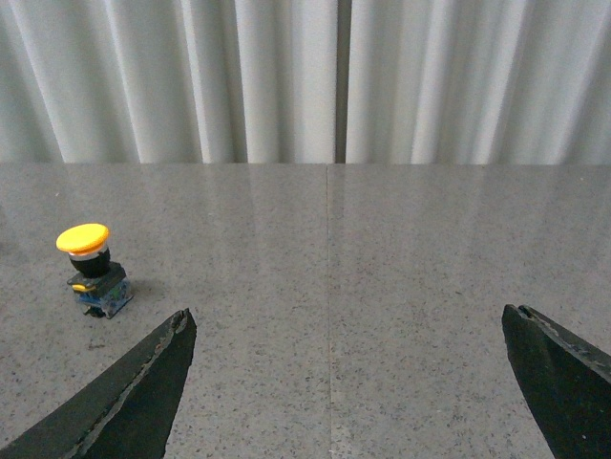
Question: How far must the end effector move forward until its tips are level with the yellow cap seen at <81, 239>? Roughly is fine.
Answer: Looks like 0.18m.

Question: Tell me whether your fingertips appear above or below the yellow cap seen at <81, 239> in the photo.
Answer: In the photo, the fingertips are below the yellow cap seen at <81, 239>.

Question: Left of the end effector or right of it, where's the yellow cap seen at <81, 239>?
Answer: My answer: left.

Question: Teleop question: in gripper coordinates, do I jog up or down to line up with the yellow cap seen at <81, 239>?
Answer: Move down.

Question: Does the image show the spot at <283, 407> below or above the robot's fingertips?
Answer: The spot at <283, 407> appears below the robot's fingertips in the image.

